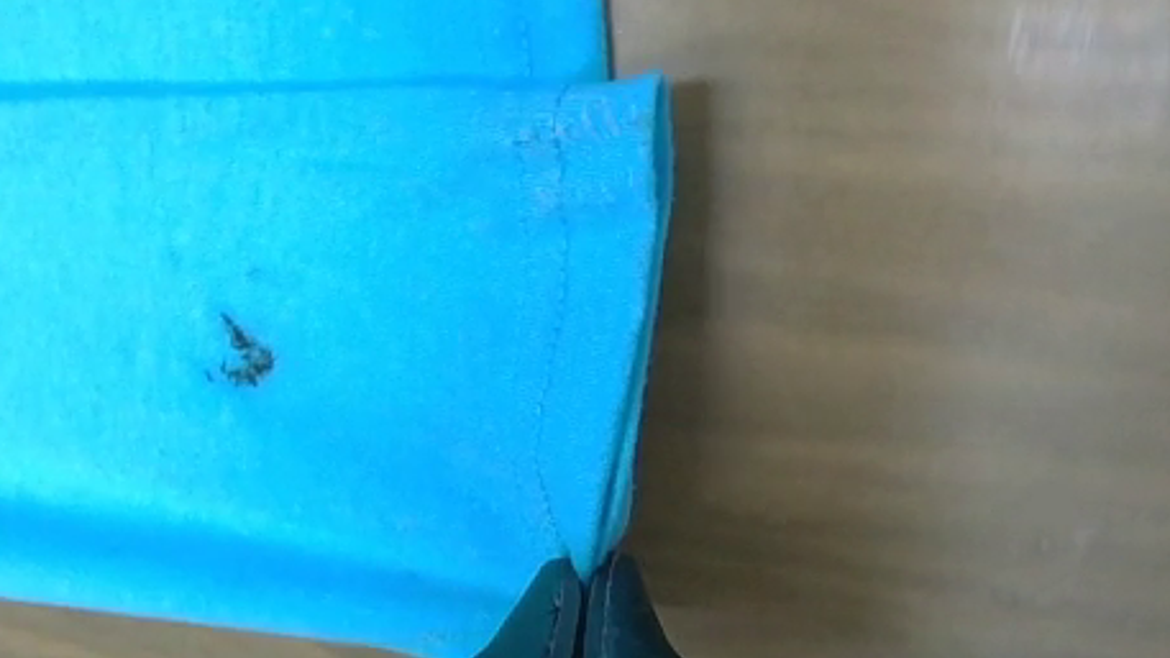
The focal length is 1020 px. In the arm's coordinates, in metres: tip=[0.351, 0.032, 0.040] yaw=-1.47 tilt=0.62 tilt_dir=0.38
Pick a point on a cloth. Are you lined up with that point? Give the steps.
Cloth: pixel (239, 198)
Going straight down, the gripper lands at: (610, 547)
Gap right in the picture ≈ -0.056 m
Gap up in the picture ≈ 0.055 m
Picture right, in the arm's axes = (cos(yaw), sin(yaw)) = (cos(-1.47), sin(-1.47)) = (0.101, -0.995)
Picture up, in the arm's axes = (-sin(yaw), cos(yaw)) = (0.995, 0.101)
Move = gap right · picture right + gap up · picture up = -0.056 · (0.101, -0.995) + 0.055 · (0.995, 0.101) = (0.049, 0.061) m
Target = tip + move = (0.351, 0.032) + (0.049, 0.061) = (0.400, 0.093) m
Length of the move = √(0.049² + 0.061²) = 0.078 m
Lined up (within 0.02 m)? 0.078 ≥ 0.02, so no
